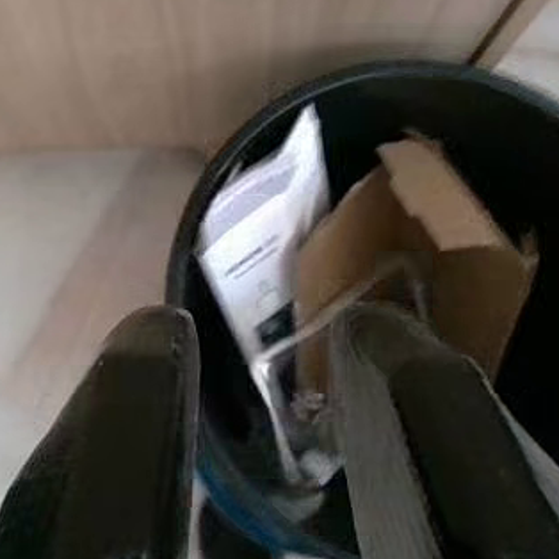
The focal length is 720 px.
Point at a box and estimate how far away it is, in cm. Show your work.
Location: (412, 207)
Edge pixels: (326, 218), (529, 285)
Size in the image = sqrt((529 - 326)**2 + (285 - 218)**2) = 214 px
Actual size ~ 12.5 cm
Distance from the camera = focal length * actual size / size in the image = 720 * 12.5 / 214 = 42.1 cm
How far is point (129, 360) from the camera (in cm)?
7.7
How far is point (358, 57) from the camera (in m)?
0.514
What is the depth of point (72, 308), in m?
0.699
